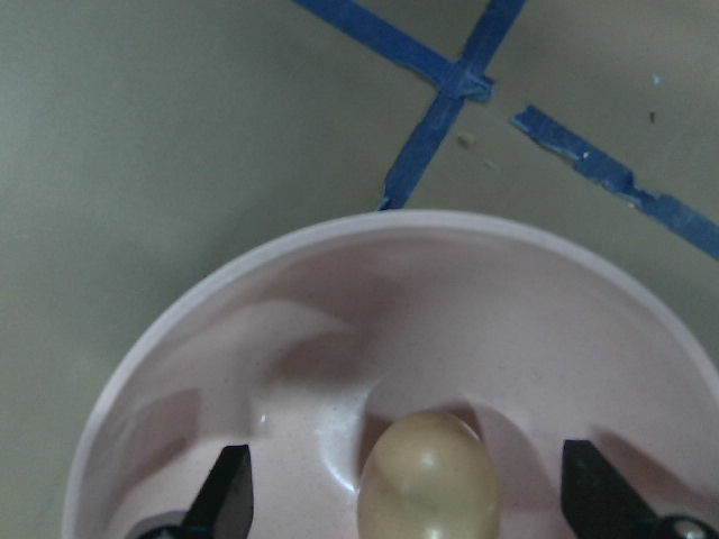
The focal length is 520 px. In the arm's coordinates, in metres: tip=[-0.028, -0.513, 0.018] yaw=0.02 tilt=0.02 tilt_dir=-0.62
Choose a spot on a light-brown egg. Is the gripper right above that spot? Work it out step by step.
Light-brown egg: pixel (427, 477)
Where the gripper would land: (402, 457)
Gap right in the picture ≈ 0.006 m
Gap up in the picture ≈ 0.001 m
Picture right, in the arm's axes = (cos(yaw), sin(yaw)) = (cos(0.02), sin(0.02)) = (1.000, 0.020)
Picture up, in the arm's axes = (-sin(yaw), cos(yaw)) = (-0.020, 1.000)
Move = gap right * picture right + gap up * picture up = 0.006 * (1.000, 0.020) + 0.001 * (-0.020, 1.000) = (0.006, 0.001) m
New position = tip + move = (-0.028, -0.513) + (0.006, 0.001) = (-0.022, -0.512) m
Length of the move = sqrt(0.006^2 + 0.001^2) = 0.006 m
Lined up (within 0.02 m)? 0.006 < 0.02, so yes
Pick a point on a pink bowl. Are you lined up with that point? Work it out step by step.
Pink bowl: pixel (338, 292)
Where the gripper would land: (402, 457)
Gap right in the picture ≈ -0.019 m
Gap up in the picture ≈ 0.052 m
Picture right, in the arm's axes = (cos(yaw), sin(yaw)) = (cos(0.02), sin(0.02)) = (1.000, 0.020)
Picture up, in the arm's axes = (-sin(yaw), cos(yaw)) = (-0.020, 1.000)
Move = gap right * picture right + gap up * picture up = -0.019 * (1.000, 0.020) + 0.052 * (-0.020, 1.000) = (-0.020, 0.052) m
New position = tip + move = (-0.028, -0.513) + (-0.020, 0.052) = (-0.048, -0.461) m
Length of the move = sqrt((-0.020)^2 + 0.052^2) = 0.056 m
Lined up (within 0.02 m)? 0.056 >= 0.02, so no
